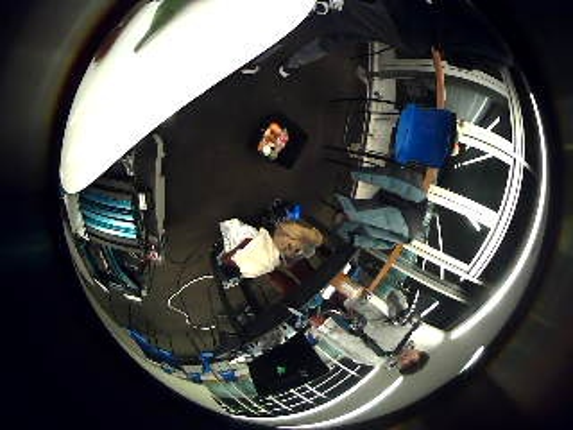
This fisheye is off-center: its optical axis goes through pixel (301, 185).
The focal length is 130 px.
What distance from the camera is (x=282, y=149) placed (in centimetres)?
107.2

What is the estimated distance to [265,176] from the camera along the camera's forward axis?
1.10 metres

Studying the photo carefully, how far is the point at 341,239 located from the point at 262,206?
28.33 inches

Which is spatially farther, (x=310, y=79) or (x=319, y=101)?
(x=319, y=101)

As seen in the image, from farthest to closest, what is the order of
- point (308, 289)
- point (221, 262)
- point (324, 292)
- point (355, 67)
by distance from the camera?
point (355, 67) > point (221, 262) > point (324, 292) > point (308, 289)

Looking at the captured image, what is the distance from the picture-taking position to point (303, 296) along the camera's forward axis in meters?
0.51

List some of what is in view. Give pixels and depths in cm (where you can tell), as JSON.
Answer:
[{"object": "blue chair", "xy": [423, 135]}, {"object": "cluttered desk", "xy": [269, 258], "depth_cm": 95.6}, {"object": "black bin", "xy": [278, 140], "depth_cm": 100.2}]

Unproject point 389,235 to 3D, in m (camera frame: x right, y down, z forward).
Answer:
(0.690, 0.436, 0.915)

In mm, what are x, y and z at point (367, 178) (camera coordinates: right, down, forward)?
(519, -25, 1018)

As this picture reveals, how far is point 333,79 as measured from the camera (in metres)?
1.27

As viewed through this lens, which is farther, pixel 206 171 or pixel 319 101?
pixel 319 101

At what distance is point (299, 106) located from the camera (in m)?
1.12

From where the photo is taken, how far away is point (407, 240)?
83.1cm

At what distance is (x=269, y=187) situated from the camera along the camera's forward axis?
3.772 ft

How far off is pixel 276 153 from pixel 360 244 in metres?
1.04

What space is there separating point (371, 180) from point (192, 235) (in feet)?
4.86

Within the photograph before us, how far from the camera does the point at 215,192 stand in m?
0.86

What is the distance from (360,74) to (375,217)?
1.86 metres
